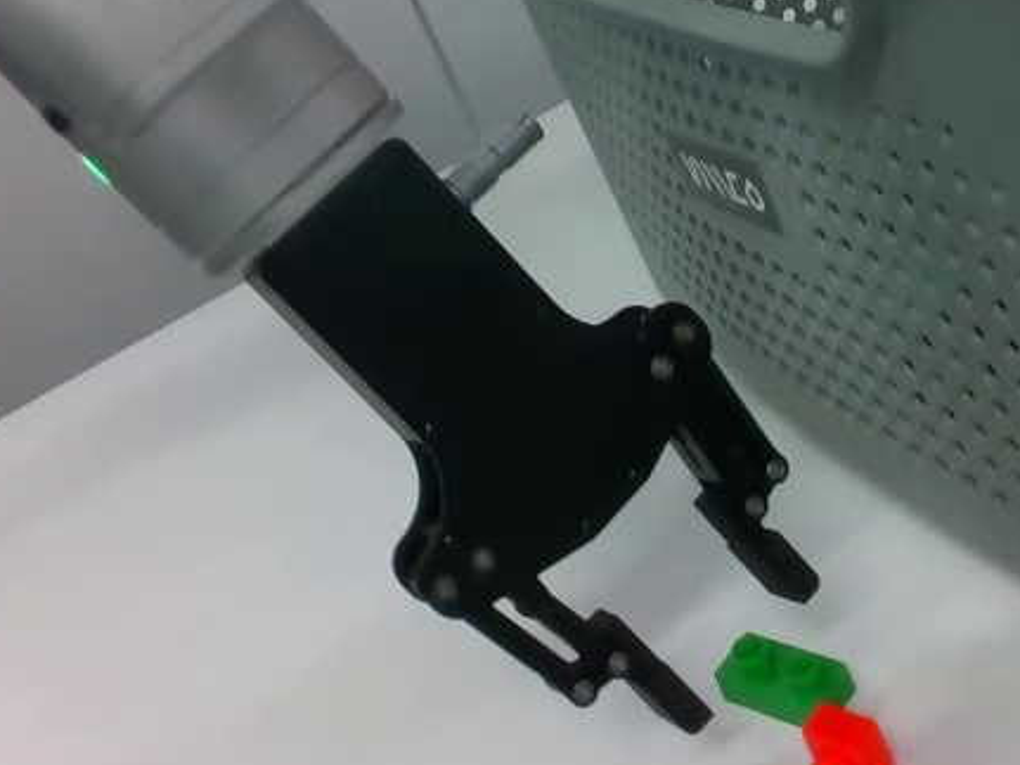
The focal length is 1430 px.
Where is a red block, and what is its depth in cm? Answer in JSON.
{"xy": [850, 751], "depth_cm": 32.5}
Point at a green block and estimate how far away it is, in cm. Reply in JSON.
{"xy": [784, 664], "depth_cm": 35.6}
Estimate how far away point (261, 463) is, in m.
0.567
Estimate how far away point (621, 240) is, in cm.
61.1
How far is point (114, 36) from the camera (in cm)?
24.3
